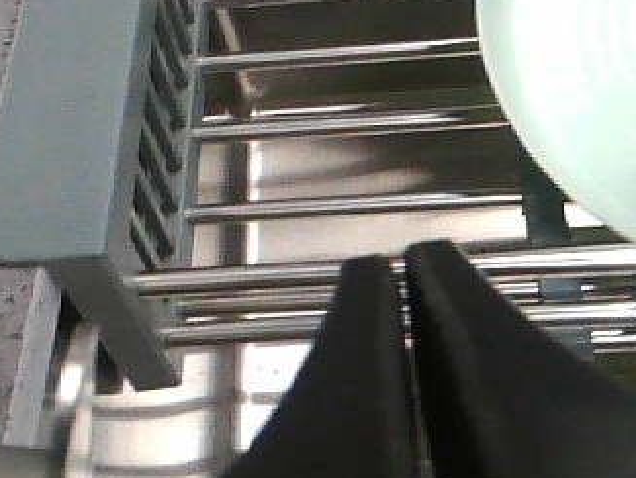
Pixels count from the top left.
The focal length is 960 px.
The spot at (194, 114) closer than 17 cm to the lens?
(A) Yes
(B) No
B
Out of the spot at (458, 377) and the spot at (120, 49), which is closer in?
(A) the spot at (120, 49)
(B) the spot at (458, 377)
B
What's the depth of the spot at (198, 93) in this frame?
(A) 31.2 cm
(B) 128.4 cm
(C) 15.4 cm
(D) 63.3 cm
A
